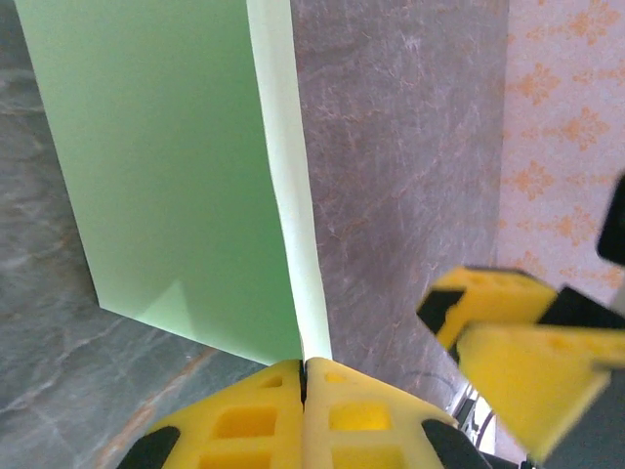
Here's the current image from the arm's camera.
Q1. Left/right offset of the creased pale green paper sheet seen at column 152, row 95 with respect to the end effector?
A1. left: 32 millimetres

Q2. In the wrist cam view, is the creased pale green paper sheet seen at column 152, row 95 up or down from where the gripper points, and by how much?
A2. up: 64 millimetres

